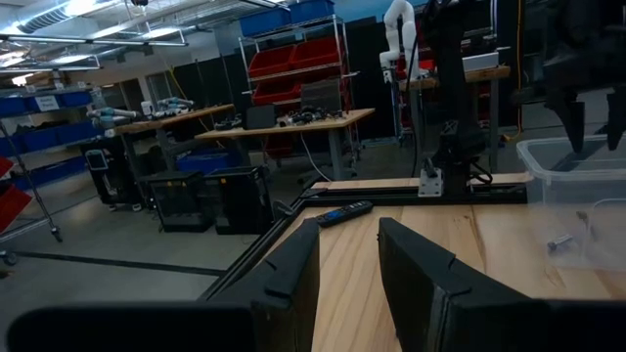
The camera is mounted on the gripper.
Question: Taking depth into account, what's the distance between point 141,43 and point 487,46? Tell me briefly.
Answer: The 3D distance between point 141,43 and point 487,46 comes to 17.0 ft.

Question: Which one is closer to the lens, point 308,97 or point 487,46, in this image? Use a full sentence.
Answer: Of point 308,97 and point 487,46, the camera is closer to point 487,46.

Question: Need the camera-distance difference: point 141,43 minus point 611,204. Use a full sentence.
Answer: Seen from the camera, point 141,43 lies further off than point 611,204 by about 15.9 ft.

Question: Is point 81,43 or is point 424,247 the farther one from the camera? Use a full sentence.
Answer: Of point 81,43 and point 424,247, the more distant from the viewpoint is point 81,43.

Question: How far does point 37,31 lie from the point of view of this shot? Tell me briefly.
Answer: The camera depth at point 37,31 is 15.9 ft.

